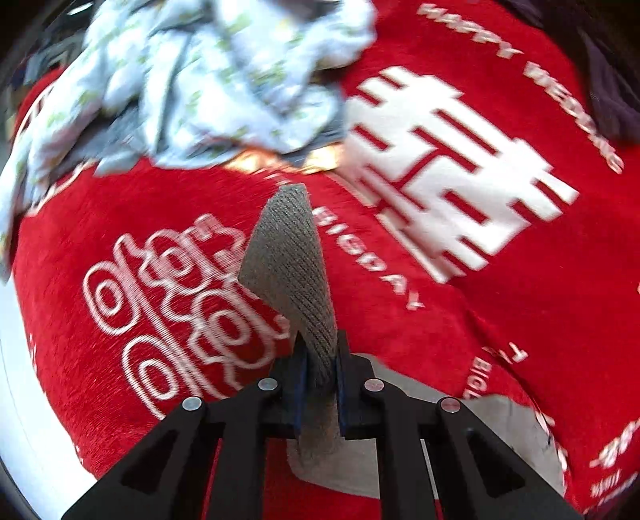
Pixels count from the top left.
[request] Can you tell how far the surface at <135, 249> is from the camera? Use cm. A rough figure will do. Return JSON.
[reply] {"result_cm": 18}
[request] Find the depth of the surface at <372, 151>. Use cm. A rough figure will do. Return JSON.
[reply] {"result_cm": 36}
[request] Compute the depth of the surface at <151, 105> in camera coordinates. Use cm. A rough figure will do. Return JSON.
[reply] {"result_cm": 20}
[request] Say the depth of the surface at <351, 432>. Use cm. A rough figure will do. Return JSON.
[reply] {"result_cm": 6}
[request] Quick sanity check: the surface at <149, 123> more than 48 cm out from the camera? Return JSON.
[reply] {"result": false}
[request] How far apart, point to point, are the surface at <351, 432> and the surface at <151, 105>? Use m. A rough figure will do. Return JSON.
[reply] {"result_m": 0.37}
